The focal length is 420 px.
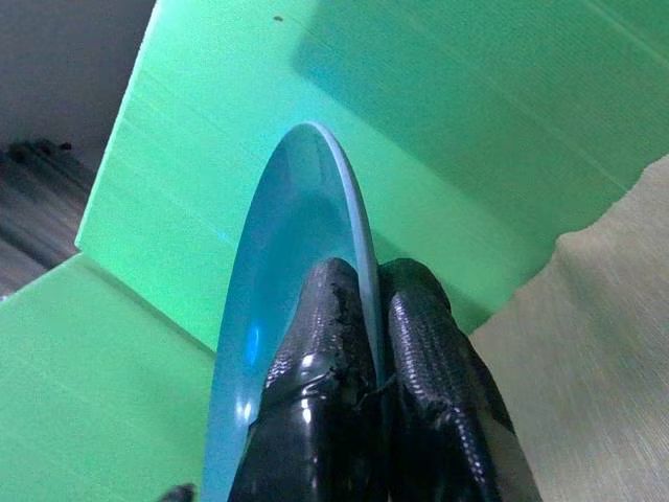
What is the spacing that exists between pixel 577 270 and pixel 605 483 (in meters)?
0.190

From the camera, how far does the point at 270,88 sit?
1.379 feet

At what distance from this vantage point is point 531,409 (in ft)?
1.037

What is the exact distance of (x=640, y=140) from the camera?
0.361 m

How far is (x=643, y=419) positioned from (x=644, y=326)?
66mm

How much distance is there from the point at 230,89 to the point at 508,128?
0.900 feet

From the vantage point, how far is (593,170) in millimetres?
379

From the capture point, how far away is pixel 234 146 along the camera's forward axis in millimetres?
454

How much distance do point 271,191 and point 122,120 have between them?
0.355 m

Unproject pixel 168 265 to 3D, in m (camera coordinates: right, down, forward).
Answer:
(-0.212, 0.019, 0.546)

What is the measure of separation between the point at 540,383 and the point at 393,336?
308 mm

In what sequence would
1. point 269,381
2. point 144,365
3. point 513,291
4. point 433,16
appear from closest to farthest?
point 269,381 < point 433,16 < point 513,291 < point 144,365

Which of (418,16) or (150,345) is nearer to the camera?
(418,16)

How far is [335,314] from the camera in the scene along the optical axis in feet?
0.230

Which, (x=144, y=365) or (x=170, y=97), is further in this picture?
(x=144, y=365)

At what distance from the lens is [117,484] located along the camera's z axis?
0.460 m

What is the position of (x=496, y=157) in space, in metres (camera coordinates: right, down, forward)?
(0.153, -0.087, 0.396)

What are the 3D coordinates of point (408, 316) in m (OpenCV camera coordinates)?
(0.013, 0.011, 0.071)

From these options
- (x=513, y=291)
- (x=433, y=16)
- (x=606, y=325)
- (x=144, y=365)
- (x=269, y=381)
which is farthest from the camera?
(x=144, y=365)

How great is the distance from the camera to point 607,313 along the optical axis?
30.6 centimetres

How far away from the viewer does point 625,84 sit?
1.143 ft

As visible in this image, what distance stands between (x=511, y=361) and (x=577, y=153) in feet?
0.642

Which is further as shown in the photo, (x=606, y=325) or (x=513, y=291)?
(x=513, y=291)
